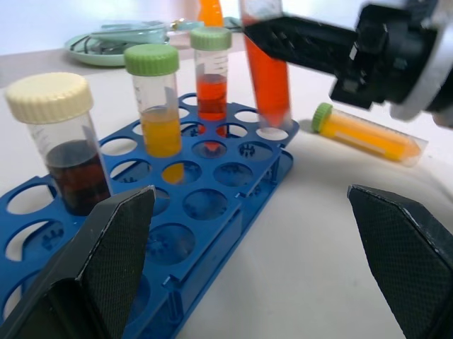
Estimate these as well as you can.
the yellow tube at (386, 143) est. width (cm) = 3.2
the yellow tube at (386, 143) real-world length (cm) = 11.5
